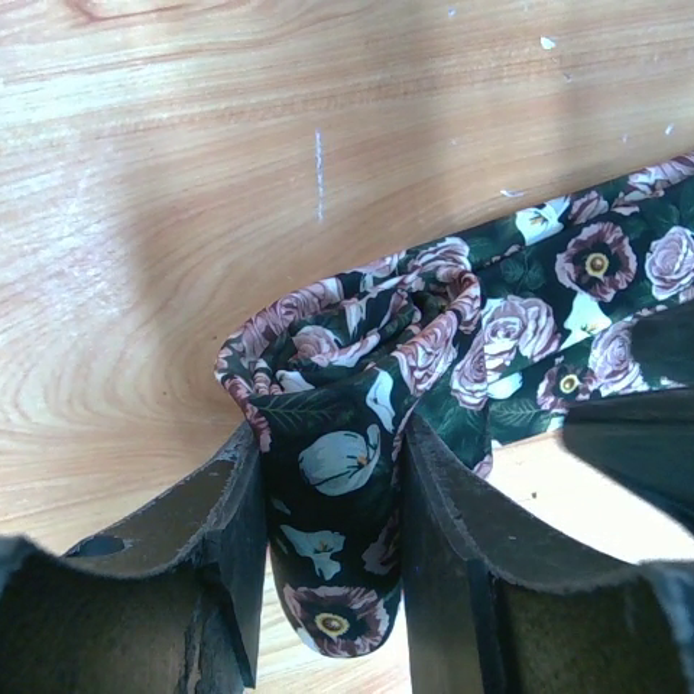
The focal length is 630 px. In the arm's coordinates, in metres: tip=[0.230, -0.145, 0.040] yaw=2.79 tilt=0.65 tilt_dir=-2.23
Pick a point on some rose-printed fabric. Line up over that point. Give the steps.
Rose-printed fabric: at (470, 331)
Going straight down, the gripper lands at: (337, 426)
Gap right in the picture ≈ 0.032 m
Gap up in the picture ≈ 0.021 m
Picture right, in the arm's axes = (cos(yaw), sin(yaw)) = (cos(2.79), sin(2.79)) = (-0.939, 0.344)
Picture up, in the arm's axes = (-sin(yaw), cos(yaw)) = (-0.344, -0.939)
Move = gap right × picture right + gap up × picture up = 0.032 × (-0.939, 0.344) + 0.021 × (-0.344, -0.939) = (-0.037, -0.009) m
Target = tip + move = (0.230, -0.145) + (-0.037, -0.009) = (0.193, -0.154) m
Distance to move = √((-0.037)² + (-0.009)²) = 0.038 m
Lined up already (within 0.02 m)? 0.038 ≥ 0.02, so no
